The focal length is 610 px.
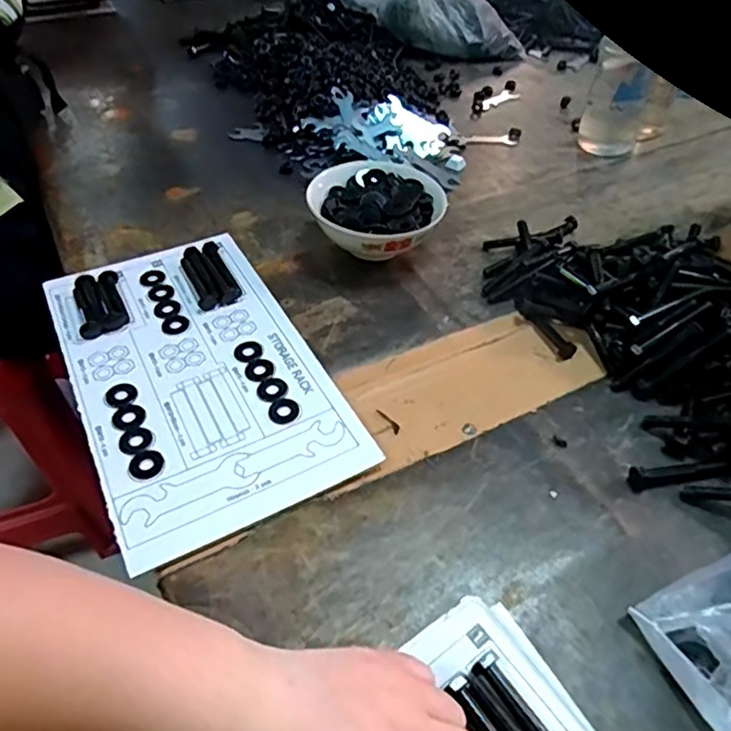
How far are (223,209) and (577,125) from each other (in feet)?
1.695

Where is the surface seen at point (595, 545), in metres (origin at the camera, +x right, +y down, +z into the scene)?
(0.156, 0.122, 0.428)

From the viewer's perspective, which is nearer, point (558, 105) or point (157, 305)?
point (157, 305)

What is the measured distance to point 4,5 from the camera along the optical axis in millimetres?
745

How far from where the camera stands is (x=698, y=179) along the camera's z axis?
30.76 inches

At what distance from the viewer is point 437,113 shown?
2.923 feet

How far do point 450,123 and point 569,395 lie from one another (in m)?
0.518

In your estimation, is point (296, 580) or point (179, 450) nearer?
point (296, 580)

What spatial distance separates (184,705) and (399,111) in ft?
2.415

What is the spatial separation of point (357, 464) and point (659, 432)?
0.245m

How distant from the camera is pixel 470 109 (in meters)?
0.928

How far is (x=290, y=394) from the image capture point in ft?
1.644

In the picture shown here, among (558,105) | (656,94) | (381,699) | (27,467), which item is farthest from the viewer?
(27,467)

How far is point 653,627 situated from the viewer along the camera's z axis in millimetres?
379

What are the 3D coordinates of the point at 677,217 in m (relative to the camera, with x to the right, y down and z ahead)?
(0.365, -0.174, 0.721)

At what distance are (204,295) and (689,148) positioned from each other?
2.298ft

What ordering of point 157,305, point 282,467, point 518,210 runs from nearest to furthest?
point 282,467
point 157,305
point 518,210

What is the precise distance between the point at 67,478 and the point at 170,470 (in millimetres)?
696

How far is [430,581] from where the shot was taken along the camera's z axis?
1.345 feet

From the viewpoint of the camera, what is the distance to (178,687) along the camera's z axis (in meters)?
0.250

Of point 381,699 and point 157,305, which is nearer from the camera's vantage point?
point 381,699

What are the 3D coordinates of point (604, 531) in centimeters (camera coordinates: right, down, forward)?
(16.5, 11.4, 43.5)

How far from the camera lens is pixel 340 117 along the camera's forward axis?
807mm
